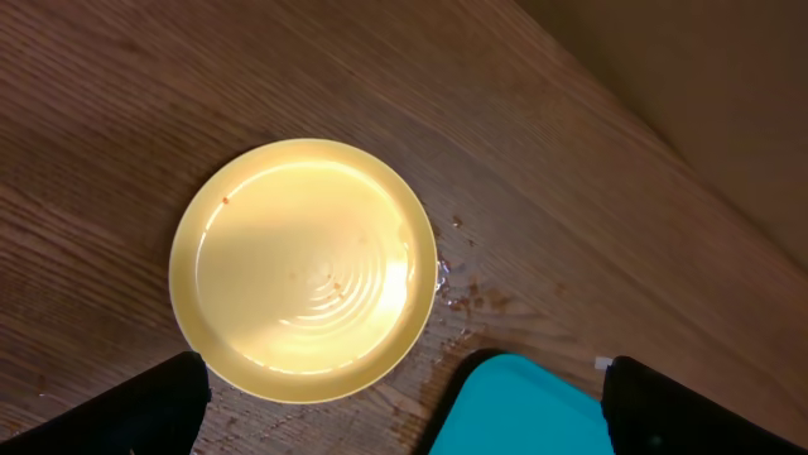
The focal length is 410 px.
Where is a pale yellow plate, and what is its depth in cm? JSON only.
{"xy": [303, 264], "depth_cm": 30.8}
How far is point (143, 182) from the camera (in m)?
0.281
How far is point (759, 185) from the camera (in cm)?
45.9
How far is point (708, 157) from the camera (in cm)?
46.2
